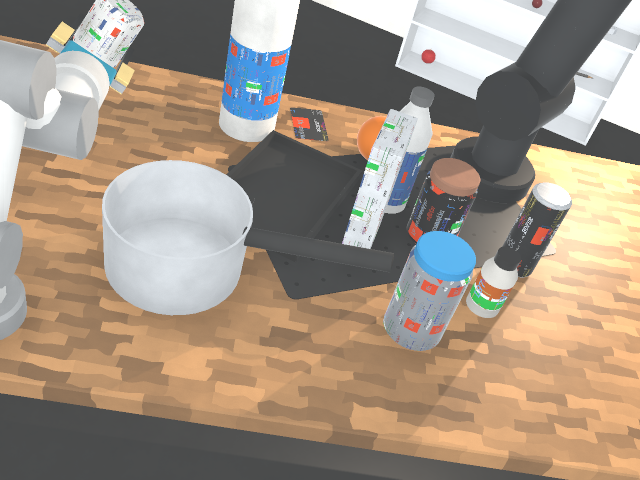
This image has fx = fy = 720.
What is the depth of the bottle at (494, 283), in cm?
96.0
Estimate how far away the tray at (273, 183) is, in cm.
104.4
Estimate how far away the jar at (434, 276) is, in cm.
86.2
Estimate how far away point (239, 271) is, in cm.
86.1
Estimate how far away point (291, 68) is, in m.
2.953
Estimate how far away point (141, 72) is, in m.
1.176
